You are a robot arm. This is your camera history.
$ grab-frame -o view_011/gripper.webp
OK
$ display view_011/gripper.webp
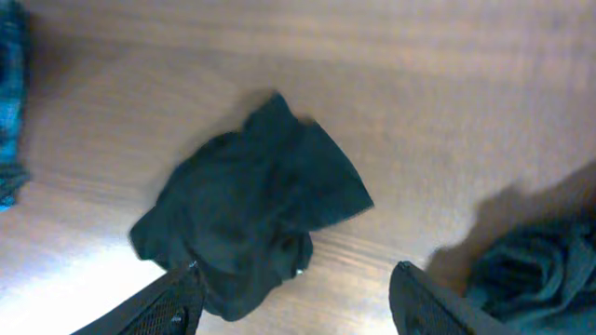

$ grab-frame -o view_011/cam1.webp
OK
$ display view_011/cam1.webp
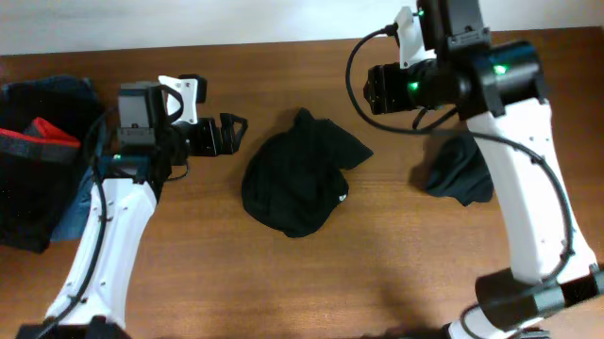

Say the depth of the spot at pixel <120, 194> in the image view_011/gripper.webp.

47.5 cm.

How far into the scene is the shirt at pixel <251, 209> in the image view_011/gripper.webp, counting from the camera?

37.6 cm.

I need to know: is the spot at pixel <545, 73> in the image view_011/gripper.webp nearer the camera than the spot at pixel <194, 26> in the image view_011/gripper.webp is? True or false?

True.

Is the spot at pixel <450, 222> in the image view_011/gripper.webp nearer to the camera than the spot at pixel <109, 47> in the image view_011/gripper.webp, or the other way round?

The spot at pixel <450, 222> in the image view_011/gripper.webp.

